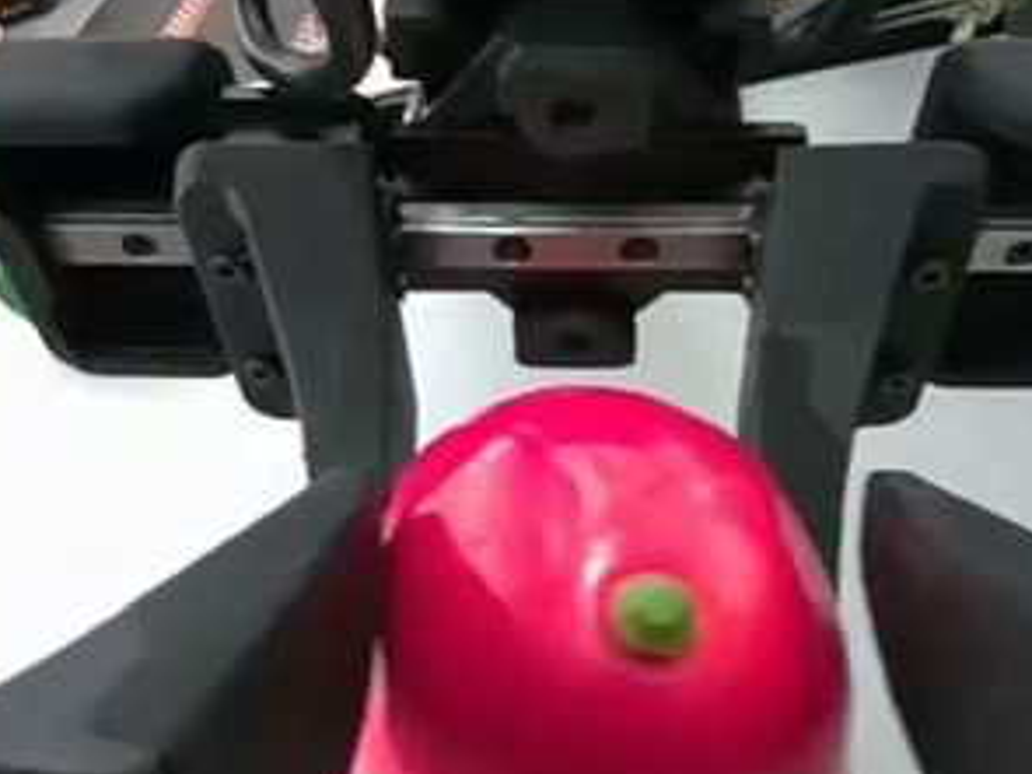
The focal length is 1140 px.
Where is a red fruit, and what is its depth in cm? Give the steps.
Location: (603, 747)
Edge pixels: (383, 663), (844, 663)
Span in the image = 844 − 383 = 461 px
Real span ≈ 3.9 cm
Distance from the camera = focal length × real span ÷ span in the image = 1140 × 3.9 ÷ 461 = 9.6 cm
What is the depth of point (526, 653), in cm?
9.0
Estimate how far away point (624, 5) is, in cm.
15.9
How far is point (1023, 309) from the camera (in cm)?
17.3
